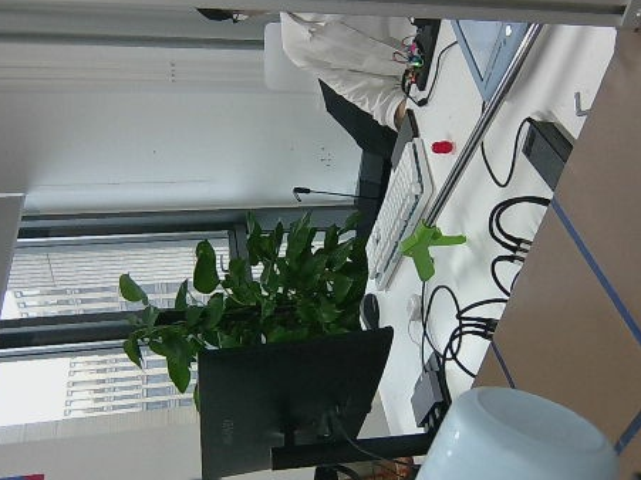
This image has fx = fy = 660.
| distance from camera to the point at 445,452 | 20.2 centimeters |
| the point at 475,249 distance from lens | 107.0 centimeters |
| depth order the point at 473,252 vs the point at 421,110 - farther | the point at 421,110 |
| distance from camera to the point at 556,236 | 68.5 centimeters |
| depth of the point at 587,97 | 74.5 centimeters |
